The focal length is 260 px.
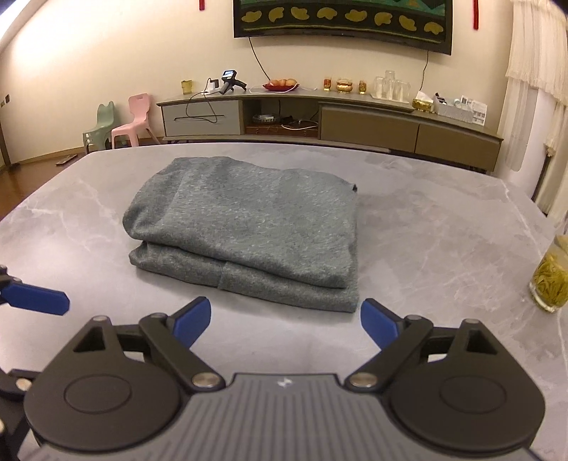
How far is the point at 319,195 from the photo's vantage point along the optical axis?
0.897ft

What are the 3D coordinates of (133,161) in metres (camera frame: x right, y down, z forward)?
(-0.361, -0.194, 0.526)

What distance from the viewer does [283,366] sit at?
17.8cm

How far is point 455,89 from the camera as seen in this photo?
1.38m

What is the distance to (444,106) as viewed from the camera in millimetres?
1388

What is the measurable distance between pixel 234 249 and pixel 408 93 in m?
1.82

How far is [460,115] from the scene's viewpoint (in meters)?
1.38

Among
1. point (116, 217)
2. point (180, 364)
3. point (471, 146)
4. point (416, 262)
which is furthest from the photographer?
point (471, 146)

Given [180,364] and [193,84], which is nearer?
[180,364]

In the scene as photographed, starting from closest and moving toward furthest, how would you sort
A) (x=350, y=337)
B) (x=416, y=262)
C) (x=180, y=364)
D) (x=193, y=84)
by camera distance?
(x=180, y=364), (x=350, y=337), (x=416, y=262), (x=193, y=84)

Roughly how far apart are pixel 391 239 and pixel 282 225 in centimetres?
13.8

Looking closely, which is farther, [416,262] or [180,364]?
[416,262]

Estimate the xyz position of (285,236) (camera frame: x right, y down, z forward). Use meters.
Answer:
(-0.001, -0.006, 0.226)

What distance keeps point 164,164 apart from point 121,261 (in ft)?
0.99

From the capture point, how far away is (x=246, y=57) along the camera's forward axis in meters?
1.56

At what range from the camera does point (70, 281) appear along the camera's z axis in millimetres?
236

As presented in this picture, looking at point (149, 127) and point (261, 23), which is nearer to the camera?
point (261, 23)

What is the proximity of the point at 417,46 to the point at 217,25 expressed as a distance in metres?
1.43

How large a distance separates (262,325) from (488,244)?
1.012 feet

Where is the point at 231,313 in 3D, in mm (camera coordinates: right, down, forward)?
(-47, 60, 215)

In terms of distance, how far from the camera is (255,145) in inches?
21.49

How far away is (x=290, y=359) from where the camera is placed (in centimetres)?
18.2

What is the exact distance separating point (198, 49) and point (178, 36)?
0.23 m
